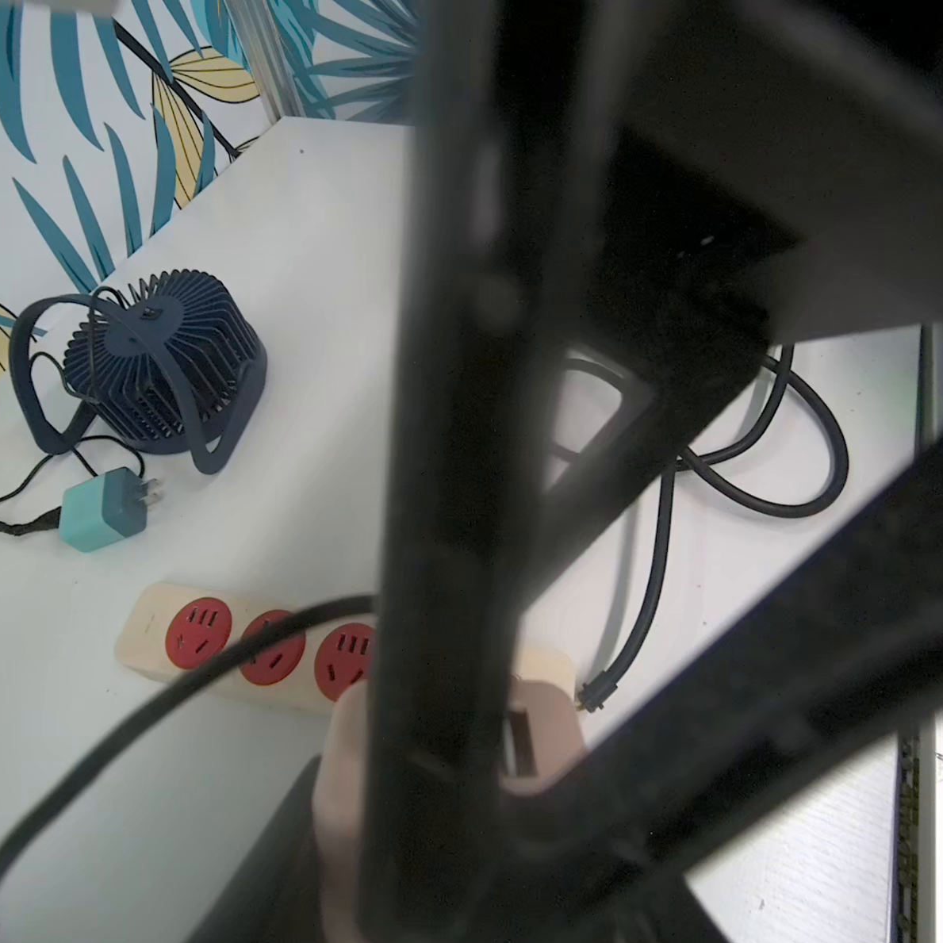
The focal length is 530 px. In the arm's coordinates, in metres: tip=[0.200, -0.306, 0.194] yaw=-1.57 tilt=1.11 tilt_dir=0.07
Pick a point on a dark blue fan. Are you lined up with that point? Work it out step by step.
Dark blue fan: at (164, 362)
Spot straight below the gripper: (506, 845)
Offset right in the picture ≈ -0.213 m
Offset up in the picture ≈ 0.256 m
Picture right, in the arm's axes = (cos(yaw), sin(yaw)) = (cos(-1.57), sin(-1.57)) = (0.001, -1.000)
Picture up, in the arm's axes = (-sin(yaw), cos(yaw)) = (1.000, 0.001)
Move = offset right * picture right + offset up * picture up = -0.213 * (0.001, -1.000) + 0.256 * (1.000, 0.001) = (0.256, 0.213) m
Goal = tip + move = (0.200, -0.306) + (0.256, 0.213) = (0.456, -0.093) m
Length of the move = sqrt(0.256^2 + 0.213^2) = 0.333 m
Lined up (within 0.02 m)? 0.333 >= 0.02, so no
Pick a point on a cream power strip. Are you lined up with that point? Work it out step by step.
Cream power strip: at (185, 622)
Spot straight below the gripper: (506, 845)
Offset right in the picture ≈ -0.170 m
Offset up in the picture ≈ 0.096 m
Picture right, in the arm's axes = (cos(yaw), sin(yaw)) = (cos(-1.57), sin(-1.57)) = (0.001, -1.000)
Picture up, in the arm's axes = (-sin(yaw), cos(yaw)) = (1.000, 0.001)
Move = offset right * picture right + offset up * picture up = -0.170 * (0.001, -1.000) + 0.096 * (1.000, 0.001) = (0.096, 0.170) m
Goal = tip + move = (0.200, -0.306) + (0.096, 0.170) = (0.296, -0.136) m
Length of the move = sqrt(0.096^2 + 0.170^2) = 0.195 m
Lined up (within 0.02 m)? 0.195 >= 0.02, so no
